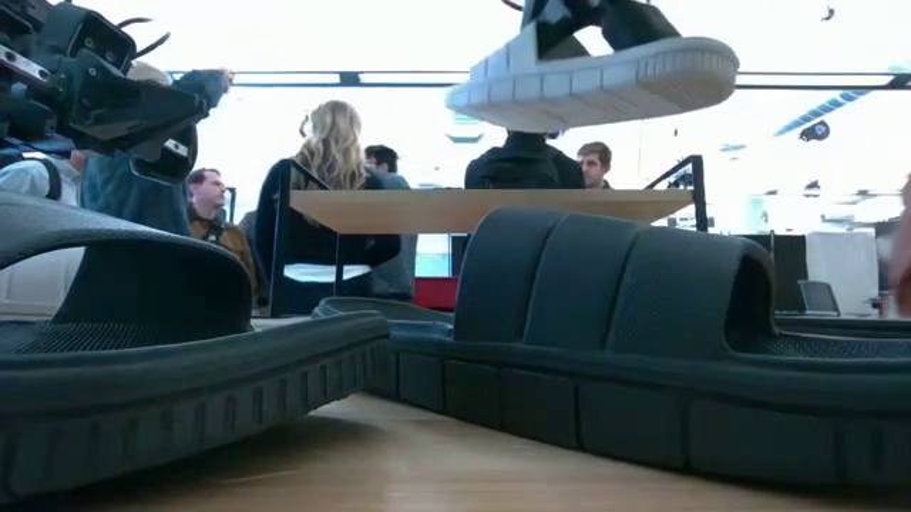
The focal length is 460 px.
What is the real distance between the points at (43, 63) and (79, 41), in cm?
3.0
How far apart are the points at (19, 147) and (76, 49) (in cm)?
9.4
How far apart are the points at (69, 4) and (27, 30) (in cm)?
7.1
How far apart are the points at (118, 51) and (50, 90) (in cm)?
8.2
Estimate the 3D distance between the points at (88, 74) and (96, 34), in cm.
6.0
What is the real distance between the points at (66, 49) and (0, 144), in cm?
9.7
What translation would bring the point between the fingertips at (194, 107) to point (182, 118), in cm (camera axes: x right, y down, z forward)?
-1.0, 0.8, 0.3
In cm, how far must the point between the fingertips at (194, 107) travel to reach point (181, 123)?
1.7
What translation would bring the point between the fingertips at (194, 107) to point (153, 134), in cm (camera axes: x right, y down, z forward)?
-3.7, 1.8, 0.8
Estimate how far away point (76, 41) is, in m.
0.357
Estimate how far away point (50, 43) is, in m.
0.350
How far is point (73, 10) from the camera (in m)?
0.357
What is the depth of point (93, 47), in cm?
37.0
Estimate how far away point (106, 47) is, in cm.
37.9
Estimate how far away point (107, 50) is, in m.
0.380
